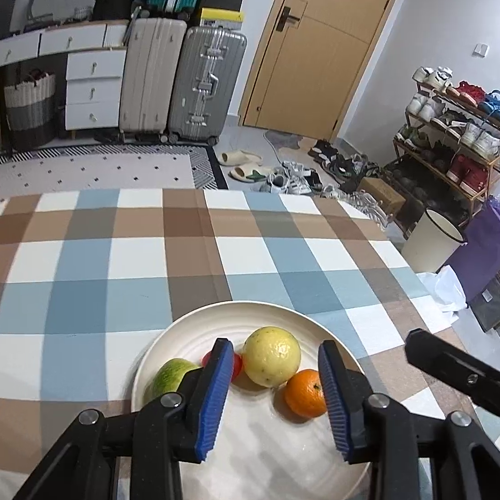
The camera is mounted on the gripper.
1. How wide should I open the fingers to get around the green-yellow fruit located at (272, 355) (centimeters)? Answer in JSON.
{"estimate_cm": 4.5}
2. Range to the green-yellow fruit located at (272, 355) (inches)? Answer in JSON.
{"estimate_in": 8.0}
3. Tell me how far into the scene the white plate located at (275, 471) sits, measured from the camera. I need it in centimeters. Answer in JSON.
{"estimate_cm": 18.0}
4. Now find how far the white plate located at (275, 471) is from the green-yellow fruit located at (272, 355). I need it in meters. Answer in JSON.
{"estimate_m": 0.096}
